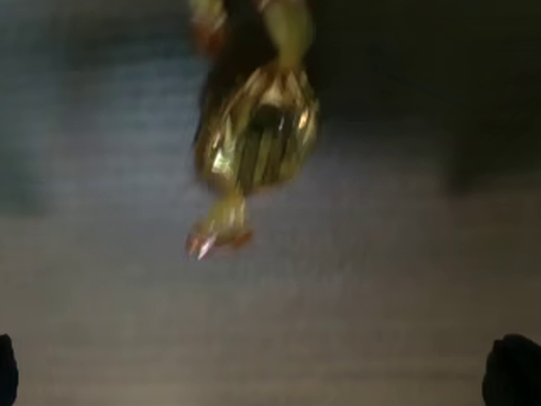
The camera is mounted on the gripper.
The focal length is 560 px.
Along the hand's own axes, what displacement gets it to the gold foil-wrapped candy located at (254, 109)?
Go 0.1 in to the left, 1.4 in up and 0.7 in forward.
